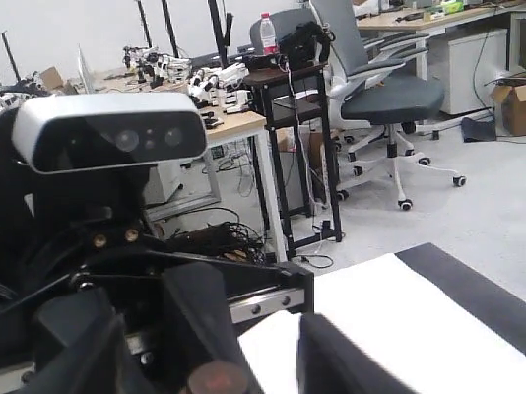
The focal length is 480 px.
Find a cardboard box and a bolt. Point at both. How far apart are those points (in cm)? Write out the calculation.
Cardboard box: pixel (509, 98), depth ≈ 299.5 cm
Bolt: pixel (99, 240), depth ≈ 19.2 cm
Difference in the image plane ≈ 200.6 cm
Depth difference = 299.5 − 19.2 = 280.3 cm
Distance = √(difference in the image plane² + depth difference²) = √(200.6² + 280.3²) = 344.7 cm
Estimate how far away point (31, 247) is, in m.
0.22
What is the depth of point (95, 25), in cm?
378.3
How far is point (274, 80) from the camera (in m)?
2.03
